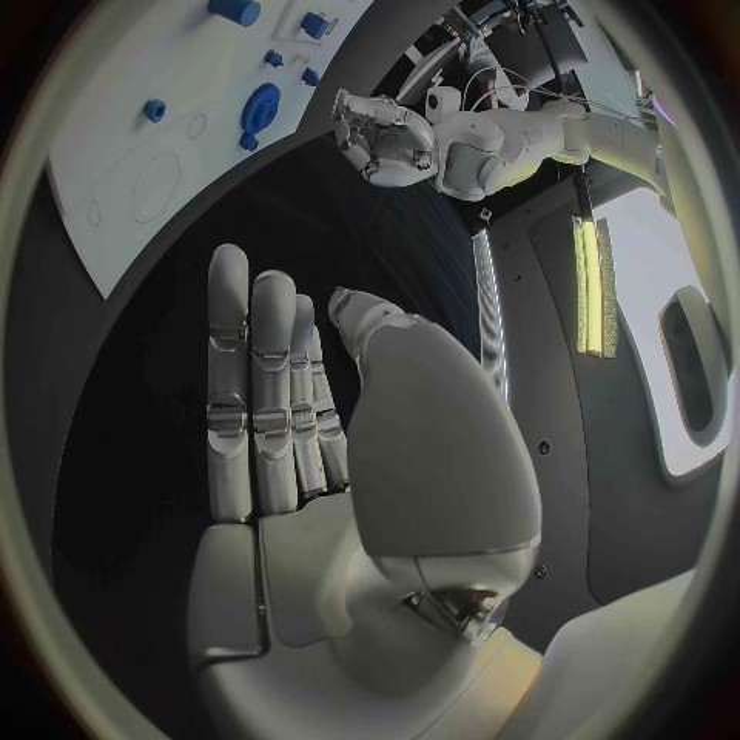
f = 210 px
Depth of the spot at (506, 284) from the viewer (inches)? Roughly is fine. 67 in
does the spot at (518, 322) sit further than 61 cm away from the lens yes
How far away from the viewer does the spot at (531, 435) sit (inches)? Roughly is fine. 42 in
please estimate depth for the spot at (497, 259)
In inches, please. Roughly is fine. 75 in
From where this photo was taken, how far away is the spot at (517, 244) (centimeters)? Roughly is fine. 172 cm
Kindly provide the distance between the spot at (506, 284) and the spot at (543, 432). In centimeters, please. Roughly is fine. 124 cm
